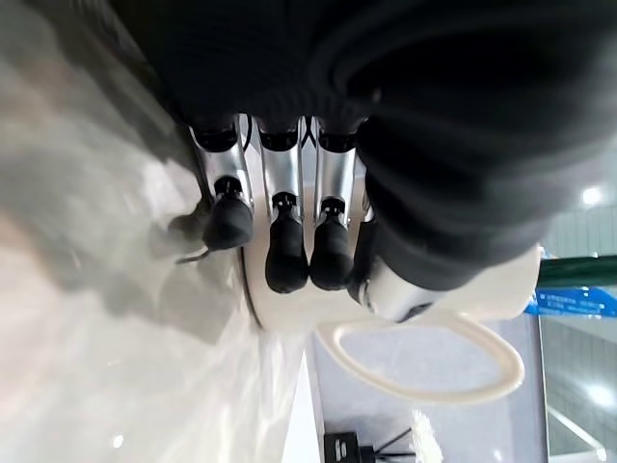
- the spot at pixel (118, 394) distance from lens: 6.8 centimetres.
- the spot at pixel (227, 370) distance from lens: 12.4 centimetres.
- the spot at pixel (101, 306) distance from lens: 6.5 centimetres.
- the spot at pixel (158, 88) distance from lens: 8.7 centimetres.
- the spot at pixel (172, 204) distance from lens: 9.3 centimetres.
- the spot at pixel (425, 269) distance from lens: 7.5 centimetres.
